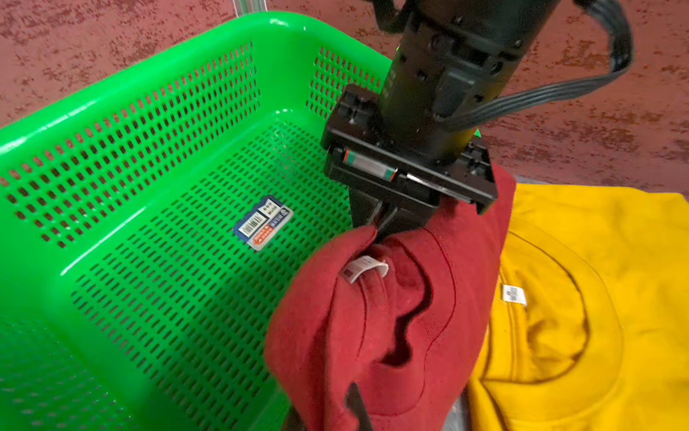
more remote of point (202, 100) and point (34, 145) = point (202, 100)
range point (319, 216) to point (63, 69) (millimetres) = 274
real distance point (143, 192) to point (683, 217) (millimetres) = 516
